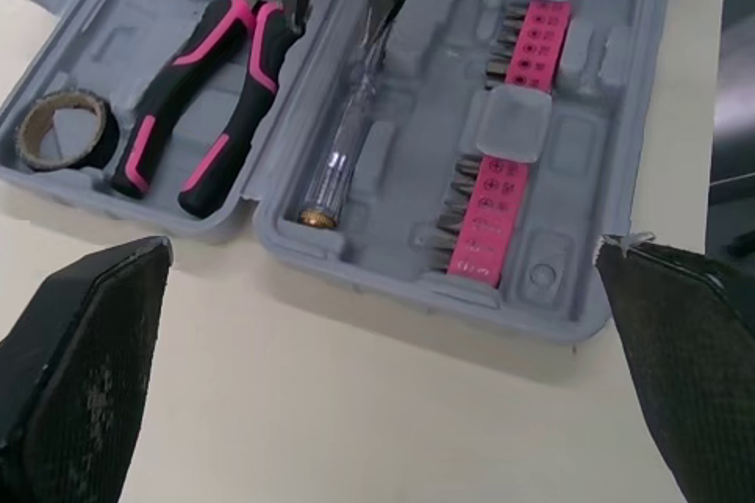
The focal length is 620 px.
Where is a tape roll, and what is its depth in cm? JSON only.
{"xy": [39, 121], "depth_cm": 26.0}
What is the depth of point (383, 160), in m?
0.226
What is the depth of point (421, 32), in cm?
24.5
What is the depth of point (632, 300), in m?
0.092
